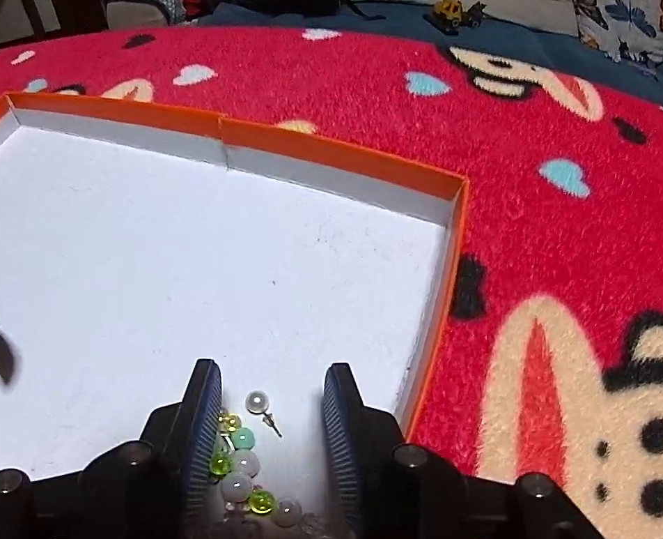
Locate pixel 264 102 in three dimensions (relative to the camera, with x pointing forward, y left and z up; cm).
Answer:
(24.8, 3.9, 10.3)

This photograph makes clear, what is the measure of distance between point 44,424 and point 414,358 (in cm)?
14.3

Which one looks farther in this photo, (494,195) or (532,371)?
(494,195)

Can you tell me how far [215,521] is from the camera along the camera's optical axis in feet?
0.377

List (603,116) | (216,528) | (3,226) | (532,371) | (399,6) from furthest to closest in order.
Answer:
(399,6)
(603,116)
(3,226)
(532,371)
(216,528)

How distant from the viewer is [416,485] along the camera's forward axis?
7.5 cm

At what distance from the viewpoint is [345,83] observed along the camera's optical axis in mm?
263

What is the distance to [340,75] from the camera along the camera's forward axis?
0.270 metres

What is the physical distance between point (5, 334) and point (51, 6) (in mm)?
2601

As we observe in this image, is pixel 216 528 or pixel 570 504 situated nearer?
pixel 570 504

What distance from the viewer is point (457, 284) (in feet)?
0.574

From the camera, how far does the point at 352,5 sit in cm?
110.8

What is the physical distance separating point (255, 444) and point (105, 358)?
0.225 feet

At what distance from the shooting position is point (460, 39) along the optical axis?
3.494 feet

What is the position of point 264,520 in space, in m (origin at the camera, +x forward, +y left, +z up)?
(0.115, 0.018, -0.078)

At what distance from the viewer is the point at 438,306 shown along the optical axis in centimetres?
14.6

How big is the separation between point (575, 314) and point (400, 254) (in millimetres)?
83

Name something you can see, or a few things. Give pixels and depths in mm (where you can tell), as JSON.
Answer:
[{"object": "tray", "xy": [338, 147], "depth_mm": 180}, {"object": "pearl stud earring", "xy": [262, 405], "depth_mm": 141}, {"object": "beaded bracelet", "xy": [248, 482]}]
